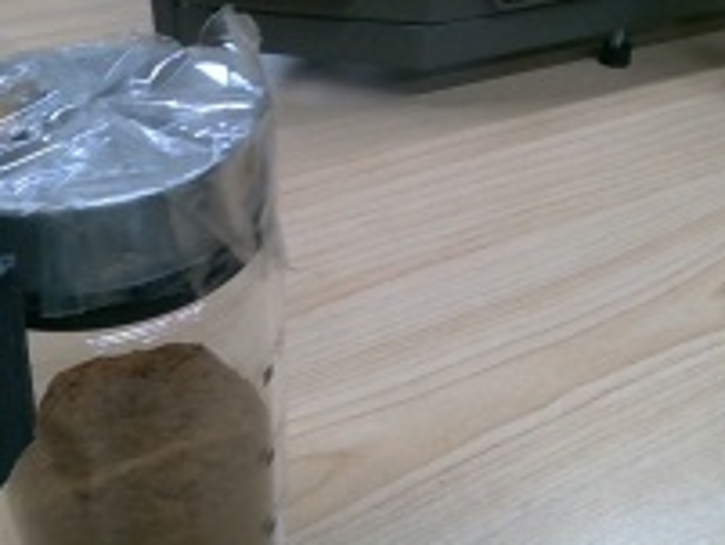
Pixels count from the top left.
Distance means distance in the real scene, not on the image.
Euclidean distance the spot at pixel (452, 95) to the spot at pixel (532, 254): 0.144 meters.
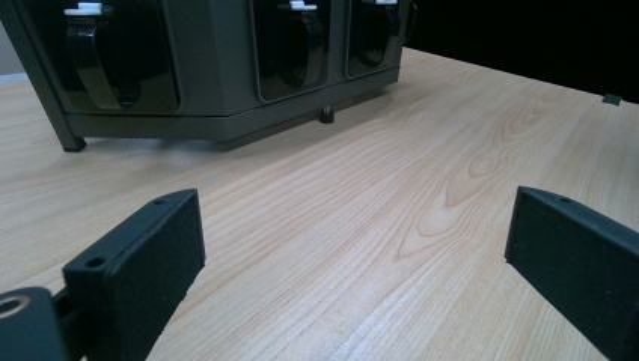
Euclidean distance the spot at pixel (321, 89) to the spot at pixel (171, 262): 0.287 meters.
